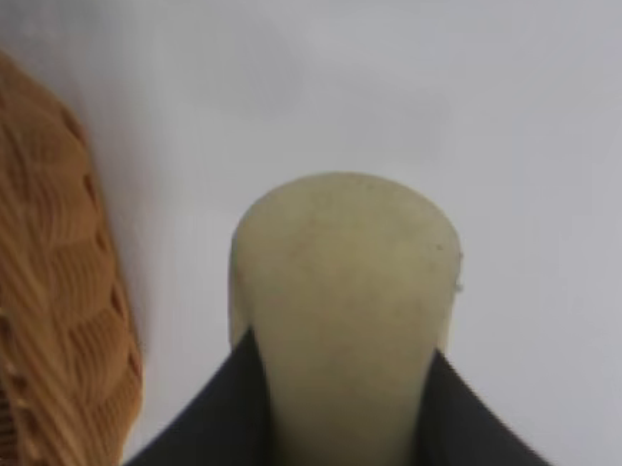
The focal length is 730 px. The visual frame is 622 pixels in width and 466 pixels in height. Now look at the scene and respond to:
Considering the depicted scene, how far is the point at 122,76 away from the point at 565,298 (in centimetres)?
17.2

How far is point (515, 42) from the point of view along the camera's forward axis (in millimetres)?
230

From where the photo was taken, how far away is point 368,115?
24.4 centimetres

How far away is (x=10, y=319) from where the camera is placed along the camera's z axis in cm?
18.2

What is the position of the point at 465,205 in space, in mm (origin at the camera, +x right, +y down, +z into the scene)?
(52, -9, 244)

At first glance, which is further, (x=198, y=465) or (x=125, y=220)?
(x=125, y=220)

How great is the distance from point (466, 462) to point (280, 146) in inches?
7.31

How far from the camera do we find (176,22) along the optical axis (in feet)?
0.828

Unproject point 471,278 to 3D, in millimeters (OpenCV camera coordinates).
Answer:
(55, 16, 248)

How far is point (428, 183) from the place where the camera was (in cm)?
24.5

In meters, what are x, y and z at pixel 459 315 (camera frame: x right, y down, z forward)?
(0.051, 0.029, 0.252)

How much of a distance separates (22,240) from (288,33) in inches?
4.37

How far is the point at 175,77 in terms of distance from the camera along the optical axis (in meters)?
0.256

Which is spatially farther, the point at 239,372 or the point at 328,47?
the point at 328,47

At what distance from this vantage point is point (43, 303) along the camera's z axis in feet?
0.627

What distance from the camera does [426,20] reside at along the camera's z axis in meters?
0.234

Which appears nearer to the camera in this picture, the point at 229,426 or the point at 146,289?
the point at 229,426

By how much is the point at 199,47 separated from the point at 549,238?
0.136 metres

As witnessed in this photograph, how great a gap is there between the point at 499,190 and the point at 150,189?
0.409 ft

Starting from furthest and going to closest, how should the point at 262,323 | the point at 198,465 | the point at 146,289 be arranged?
the point at 146,289
the point at 262,323
the point at 198,465

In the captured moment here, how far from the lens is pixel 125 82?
0.261 meters

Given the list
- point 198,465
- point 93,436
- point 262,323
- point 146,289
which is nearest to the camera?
point 198,465

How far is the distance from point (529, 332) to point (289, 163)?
100mm
